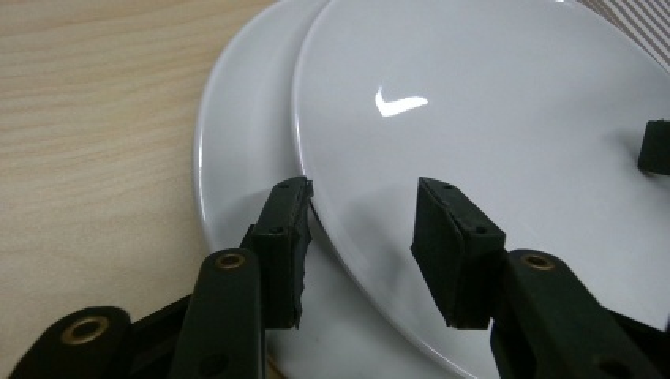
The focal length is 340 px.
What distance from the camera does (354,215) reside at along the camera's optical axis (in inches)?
4.23

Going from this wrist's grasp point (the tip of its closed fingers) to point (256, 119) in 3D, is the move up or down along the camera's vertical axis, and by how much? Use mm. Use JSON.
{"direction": "up", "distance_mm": 32}

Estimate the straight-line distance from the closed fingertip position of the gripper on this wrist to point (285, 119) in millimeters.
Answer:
43

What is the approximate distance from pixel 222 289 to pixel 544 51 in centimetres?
20.4

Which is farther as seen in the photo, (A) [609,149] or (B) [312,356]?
(A) [609,149]

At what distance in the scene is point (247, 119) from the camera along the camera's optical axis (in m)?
0.119

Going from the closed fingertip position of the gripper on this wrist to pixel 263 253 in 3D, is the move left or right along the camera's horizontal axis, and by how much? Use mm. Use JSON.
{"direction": "left", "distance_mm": 25}

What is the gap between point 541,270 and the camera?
66 millimetres

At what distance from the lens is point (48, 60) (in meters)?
0.126

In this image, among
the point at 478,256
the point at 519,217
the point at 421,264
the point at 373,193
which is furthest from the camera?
the point at 519,217

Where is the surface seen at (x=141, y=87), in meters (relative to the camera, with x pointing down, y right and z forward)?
(-0.040, -0.076, 0.134)

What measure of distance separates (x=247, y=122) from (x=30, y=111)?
0.074 m

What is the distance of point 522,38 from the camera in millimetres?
184

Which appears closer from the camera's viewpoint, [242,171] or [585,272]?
[242,171]

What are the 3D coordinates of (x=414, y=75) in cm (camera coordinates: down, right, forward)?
(-5.4, 3.7, 16.0)

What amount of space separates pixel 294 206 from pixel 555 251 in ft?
0.363

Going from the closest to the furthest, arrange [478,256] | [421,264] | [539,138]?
1. [478,256]
2. [421,264]
3. [539,138]

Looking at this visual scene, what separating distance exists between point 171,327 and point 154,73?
11.1cm

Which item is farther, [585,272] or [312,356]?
[585,272]

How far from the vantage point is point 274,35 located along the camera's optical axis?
0.147 meters

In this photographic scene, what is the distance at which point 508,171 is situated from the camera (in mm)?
151

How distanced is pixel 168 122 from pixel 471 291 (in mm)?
120

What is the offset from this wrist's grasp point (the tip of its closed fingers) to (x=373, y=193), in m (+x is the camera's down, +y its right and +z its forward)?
(-0.006, 0.003, 0.000)

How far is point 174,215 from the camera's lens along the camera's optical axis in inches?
4.63

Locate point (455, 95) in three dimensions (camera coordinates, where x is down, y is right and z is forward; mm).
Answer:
(-45, 58, 163)

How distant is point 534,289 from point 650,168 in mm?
152

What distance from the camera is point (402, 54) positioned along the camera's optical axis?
0.530 ft
